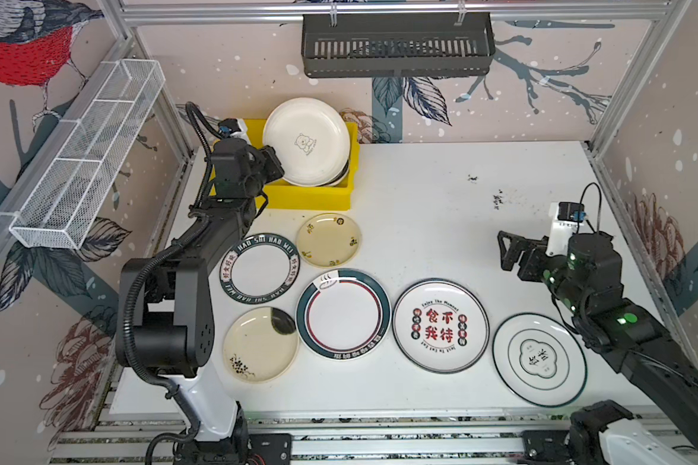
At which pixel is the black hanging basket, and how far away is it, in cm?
(399, 45), 108.6 cm
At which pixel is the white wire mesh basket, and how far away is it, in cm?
(95, 140), 82.7 cm
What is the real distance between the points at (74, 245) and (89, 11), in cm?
52.7
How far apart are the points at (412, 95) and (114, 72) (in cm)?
70.7
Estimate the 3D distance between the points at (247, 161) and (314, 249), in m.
0.334
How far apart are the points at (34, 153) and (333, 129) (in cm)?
56.4
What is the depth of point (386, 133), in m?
1.269
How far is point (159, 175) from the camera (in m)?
1.195
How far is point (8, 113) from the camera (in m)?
0.696
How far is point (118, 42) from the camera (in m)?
0.978
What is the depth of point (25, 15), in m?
0.739
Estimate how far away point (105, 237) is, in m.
0.931
